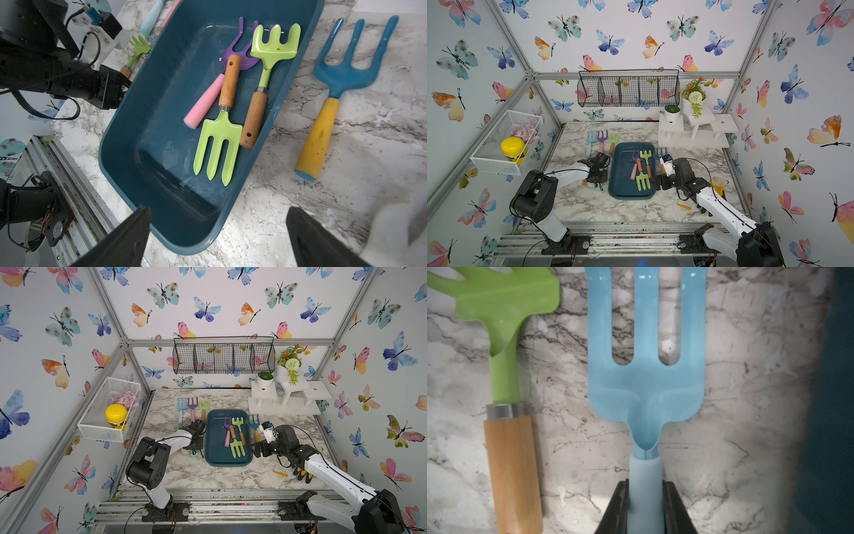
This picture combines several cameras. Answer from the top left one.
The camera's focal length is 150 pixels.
Shift the hand to face the blue fork seen at (339,76): how much over and up or down?
(A) left: 6.5 in and down: 2.4 in (B) right: 6.5 in and up: 2.4 in (C) left: 6.5 in and up: 2.4 in (D) right: 6.5 in and down: 2.4 in
Answer:
B
Which way should you move, and how far in each direction, so you point directly at the hand rake seen at (255,113)?
(A) left: 2.2 in and up: 0.7 in (B) right: 2.2 in and up: 0.7 in
Answer:
B
Tell me how far the end effector's fingertips are from the storage box seen at (161,115).
(A) 5.0 in (B) 9.9 in
Answer:
B
Vertically, in the gripper's view, how far is the purple fork seen at (203,106) from the jaws' center line?
Answer:
up: 0.6 in
What is the separation between the fingertips and the green fork seen at (219,136)?
(A) 5.6 in (B) 22.1 in (C) 11.2 in (D) 2.9 in
Answer:
A
